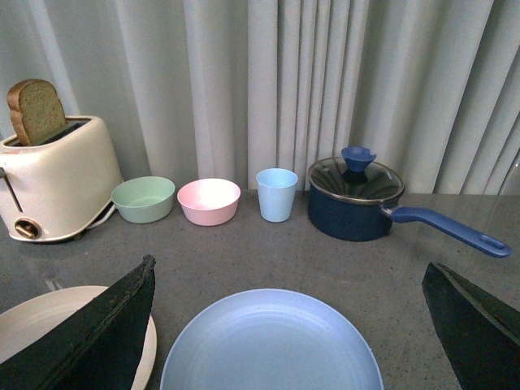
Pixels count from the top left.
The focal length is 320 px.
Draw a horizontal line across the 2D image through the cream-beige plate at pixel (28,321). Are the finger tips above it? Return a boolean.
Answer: True.
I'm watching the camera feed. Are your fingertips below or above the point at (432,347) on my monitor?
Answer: Above.
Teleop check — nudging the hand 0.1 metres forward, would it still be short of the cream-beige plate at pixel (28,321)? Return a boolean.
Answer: True
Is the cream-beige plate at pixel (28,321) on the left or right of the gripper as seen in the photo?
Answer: Left.
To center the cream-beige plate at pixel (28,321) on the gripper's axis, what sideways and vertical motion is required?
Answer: 0.294 metres to the left and 0.258 metres down.
